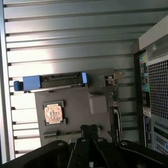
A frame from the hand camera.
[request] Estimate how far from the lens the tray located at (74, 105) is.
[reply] 36.2 cm
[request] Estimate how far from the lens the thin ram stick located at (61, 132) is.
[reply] 36.2 cm
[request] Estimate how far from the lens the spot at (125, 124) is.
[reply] 37.6 cm
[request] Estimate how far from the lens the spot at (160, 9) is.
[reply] 37.8 cm
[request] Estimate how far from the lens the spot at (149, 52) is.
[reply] 30.7 cm
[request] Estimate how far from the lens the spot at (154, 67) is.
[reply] 29.4 cm
